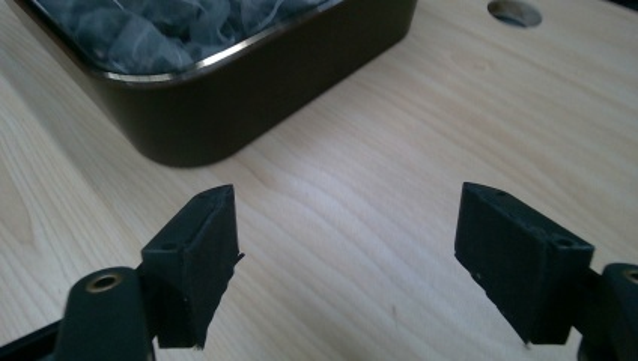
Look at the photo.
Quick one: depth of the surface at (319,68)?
Roughly 212 mm.
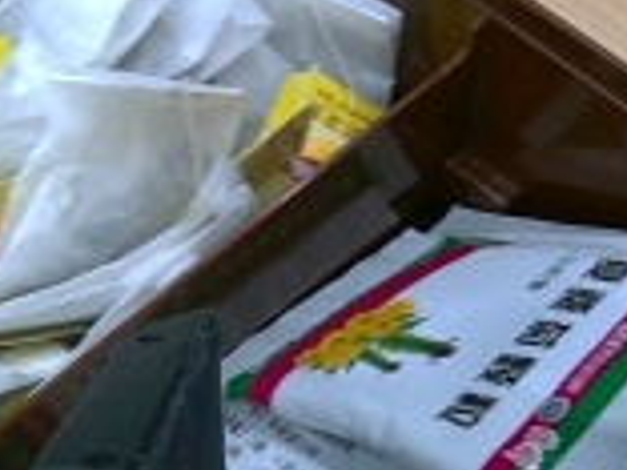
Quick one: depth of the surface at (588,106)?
Roughly 150 mm.
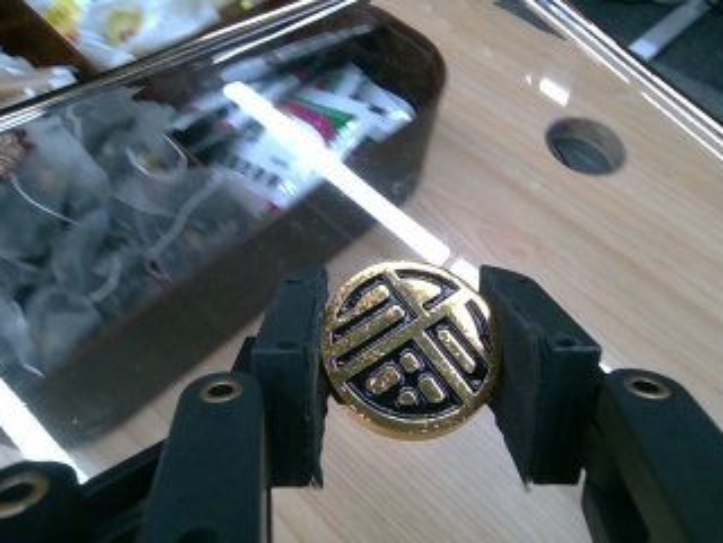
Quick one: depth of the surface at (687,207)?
Roughly 282 mm.
